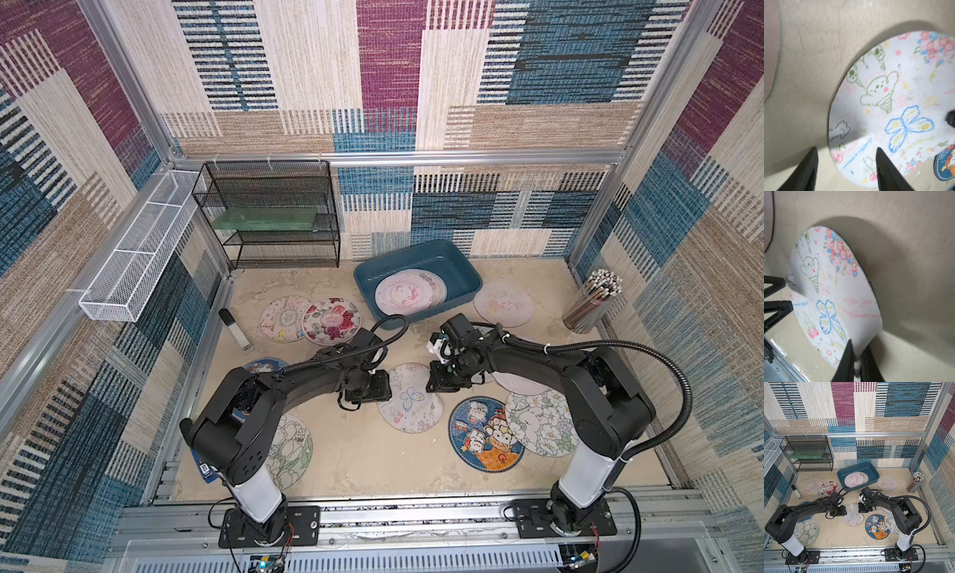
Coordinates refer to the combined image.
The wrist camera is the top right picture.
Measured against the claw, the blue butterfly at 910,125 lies right.
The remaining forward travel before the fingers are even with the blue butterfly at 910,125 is 1.2 inches.
